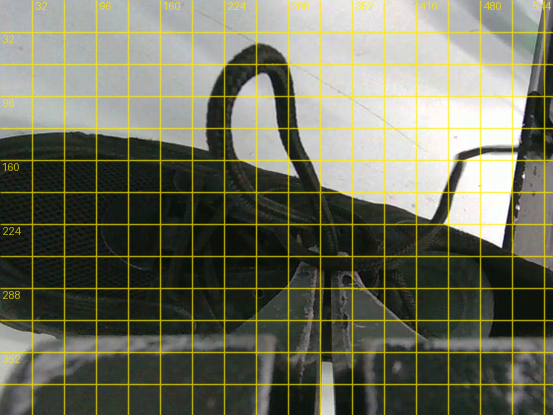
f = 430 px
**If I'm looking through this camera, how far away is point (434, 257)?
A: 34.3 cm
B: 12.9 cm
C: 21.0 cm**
C

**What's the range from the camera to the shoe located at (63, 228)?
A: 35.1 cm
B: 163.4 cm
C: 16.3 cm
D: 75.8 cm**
C

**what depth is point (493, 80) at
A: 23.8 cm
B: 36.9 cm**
B

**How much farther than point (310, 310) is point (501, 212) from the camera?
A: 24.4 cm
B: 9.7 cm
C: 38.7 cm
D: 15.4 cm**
A

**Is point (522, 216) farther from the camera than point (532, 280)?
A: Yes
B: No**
A

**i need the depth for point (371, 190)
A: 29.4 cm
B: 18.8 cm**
A

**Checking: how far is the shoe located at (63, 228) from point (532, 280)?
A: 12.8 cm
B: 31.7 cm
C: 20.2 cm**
C

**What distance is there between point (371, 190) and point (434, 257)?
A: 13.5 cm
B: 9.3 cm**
B

